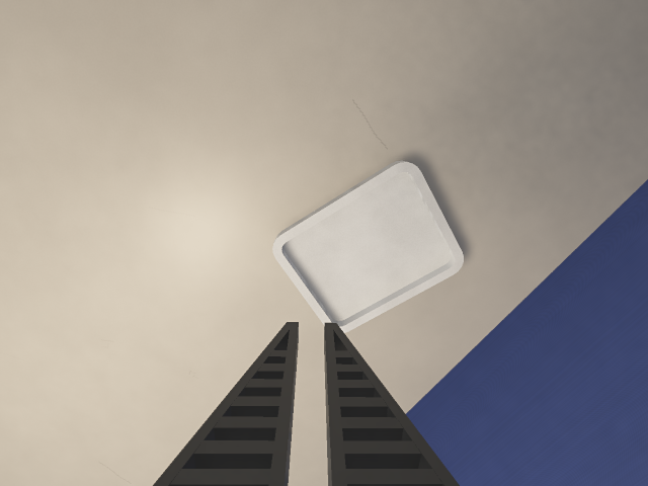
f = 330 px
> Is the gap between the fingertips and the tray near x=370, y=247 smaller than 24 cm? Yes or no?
yes
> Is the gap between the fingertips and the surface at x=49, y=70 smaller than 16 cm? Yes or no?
no
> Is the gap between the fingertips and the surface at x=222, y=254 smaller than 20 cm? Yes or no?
yes
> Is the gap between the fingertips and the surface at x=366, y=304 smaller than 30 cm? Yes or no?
yes
